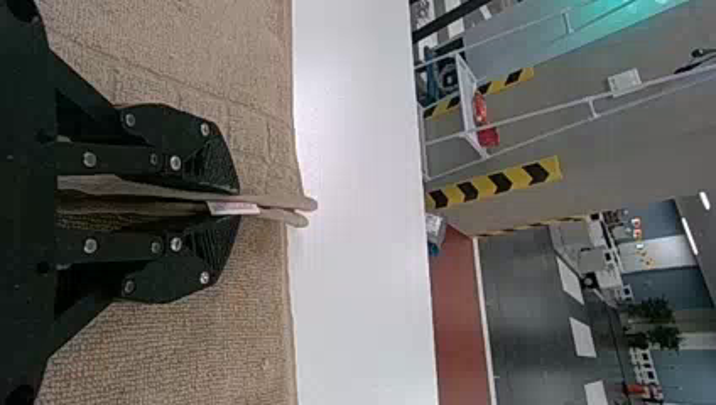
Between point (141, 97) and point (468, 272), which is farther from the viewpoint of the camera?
point (468, 272)

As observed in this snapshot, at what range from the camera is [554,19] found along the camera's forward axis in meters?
2.08

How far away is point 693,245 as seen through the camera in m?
10.05

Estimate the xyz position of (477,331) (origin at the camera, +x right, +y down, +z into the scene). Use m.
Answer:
(0.837, 0.963, 2.691)

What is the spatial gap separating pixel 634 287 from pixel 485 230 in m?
11.77

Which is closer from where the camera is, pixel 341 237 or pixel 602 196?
pixel 341 237

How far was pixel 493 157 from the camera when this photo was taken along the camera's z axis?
2.07m

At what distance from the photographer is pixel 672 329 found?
35.189ft

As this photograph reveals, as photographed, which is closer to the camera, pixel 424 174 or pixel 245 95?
pixel 245 95

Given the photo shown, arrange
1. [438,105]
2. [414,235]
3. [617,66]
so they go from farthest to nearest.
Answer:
[438,105] → [617,66] → [414,235]

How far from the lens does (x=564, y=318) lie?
528.4 cm

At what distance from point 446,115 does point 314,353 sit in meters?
2.31

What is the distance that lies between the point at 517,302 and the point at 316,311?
12.499 ft

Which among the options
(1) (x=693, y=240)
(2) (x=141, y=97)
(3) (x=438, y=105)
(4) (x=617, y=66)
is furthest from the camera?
(1) (x=693, y=240)

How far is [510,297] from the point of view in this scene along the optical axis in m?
3.49

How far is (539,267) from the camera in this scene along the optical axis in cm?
475.6

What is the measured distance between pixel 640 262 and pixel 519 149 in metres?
12.03

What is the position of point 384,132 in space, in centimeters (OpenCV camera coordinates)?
(2.3, -7.6, 40.8)

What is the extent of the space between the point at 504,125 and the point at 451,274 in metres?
1.07

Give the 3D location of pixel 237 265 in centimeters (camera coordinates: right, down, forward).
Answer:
(-7.5, 3.9, 21.8)

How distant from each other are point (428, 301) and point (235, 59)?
29.3 cm

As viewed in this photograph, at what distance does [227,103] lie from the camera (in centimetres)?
23.9

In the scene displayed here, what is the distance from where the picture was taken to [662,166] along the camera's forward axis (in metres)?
1.82
